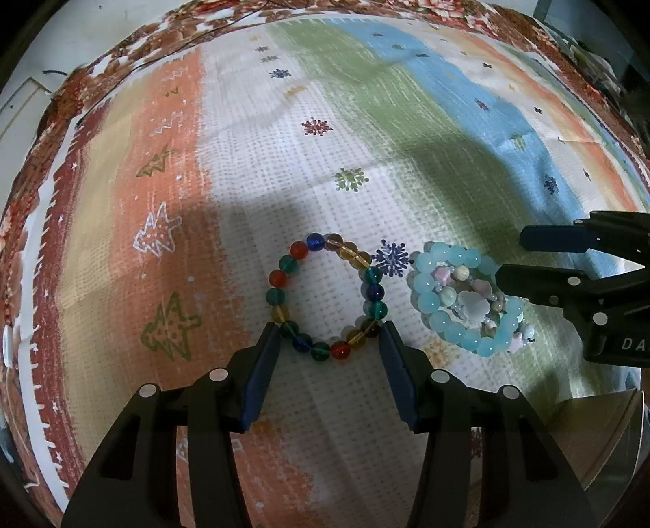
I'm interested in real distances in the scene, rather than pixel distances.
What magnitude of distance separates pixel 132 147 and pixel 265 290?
8.61 inches

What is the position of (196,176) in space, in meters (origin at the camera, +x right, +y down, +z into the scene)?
(-0.095, -0.066, 0.152)

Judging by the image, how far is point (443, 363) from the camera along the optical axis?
115 millimetres

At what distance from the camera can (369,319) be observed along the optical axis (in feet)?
0.402

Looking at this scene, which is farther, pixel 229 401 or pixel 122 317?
pixel 122 317

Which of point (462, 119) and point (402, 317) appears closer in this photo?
point (402, 317)

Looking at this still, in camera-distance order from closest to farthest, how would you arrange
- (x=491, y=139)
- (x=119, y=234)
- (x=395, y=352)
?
1. (x=395, y=352)
2. (x=119, y=234)
3. (x=491, y=139)

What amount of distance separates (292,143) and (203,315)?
129 millimetres

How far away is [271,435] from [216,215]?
12.9 centimetres

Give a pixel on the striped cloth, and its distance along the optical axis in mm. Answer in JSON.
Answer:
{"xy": [252, 171], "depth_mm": 154}

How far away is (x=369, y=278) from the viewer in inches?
5.12

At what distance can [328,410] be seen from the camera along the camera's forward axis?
106mm

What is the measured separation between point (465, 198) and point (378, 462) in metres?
0.171

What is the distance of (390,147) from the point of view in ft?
0.542

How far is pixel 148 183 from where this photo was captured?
152 millimetres

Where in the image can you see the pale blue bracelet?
(466, 298)

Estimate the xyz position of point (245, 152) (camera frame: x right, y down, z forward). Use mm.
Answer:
(-61, -84, 160)

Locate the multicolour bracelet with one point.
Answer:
[327, 298]

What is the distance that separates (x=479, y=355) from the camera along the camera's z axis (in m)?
0.114

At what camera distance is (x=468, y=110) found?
0.620ft
